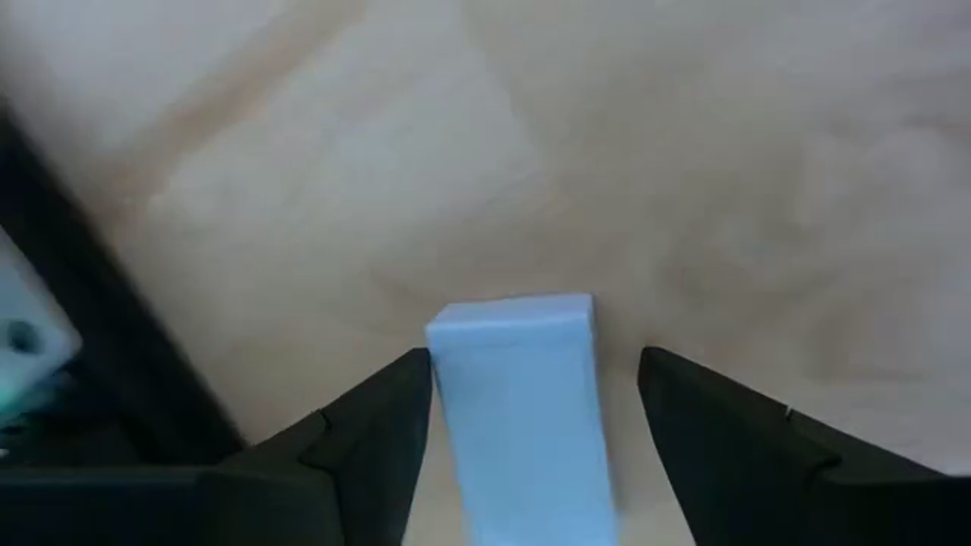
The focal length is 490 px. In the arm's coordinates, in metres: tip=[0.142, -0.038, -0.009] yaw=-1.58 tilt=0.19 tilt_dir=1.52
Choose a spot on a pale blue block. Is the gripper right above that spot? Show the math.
Pale blue block: pixel (518, 411)
Where the gripper would land: (534, 364)
Offset right in the picture ≈ -0.003 m
Offset up in the picture ≈ -0.009 m
Picture right, in the arm's axes = (cos(yaw), sin(yaw)) = (cos(-1.58), sin(-1.58)) = (-0.009, -1.000)
Picture up, in the arm's axes = (-sin(yaw), cos(yaw)) = (1.000, -0.009)
Move = offset right · picture right + offset up · picture up = -0.003 · (-0.009, -1.000) + (-0.009) · (1.000, -0.009) = (-0.009, 0.003) m
Target = tip + move = (0.142, -0.038) + (-0.009, 0.003) = (0.133, -0.035) m
Length of the move = √((-0.009)² + 0.003²) = 0.009 m
Lined up (within 0.02 m)? 0.009 < 0.02, so yes
